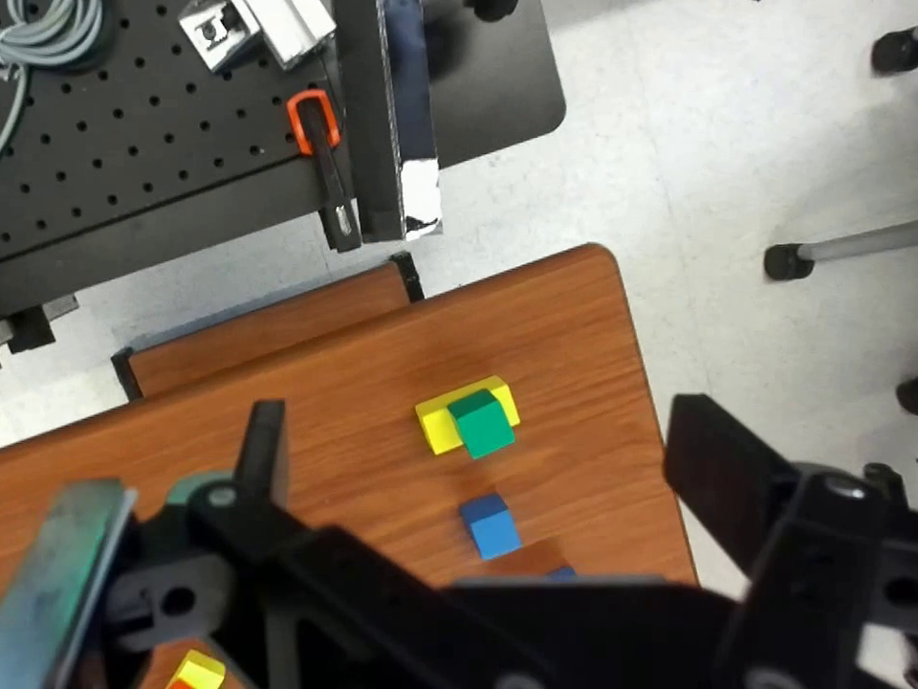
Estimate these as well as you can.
true width of the green block located at (478, 414) (millimeters): 30
the green block located at (478, 414) z-depth (millimeters): 431
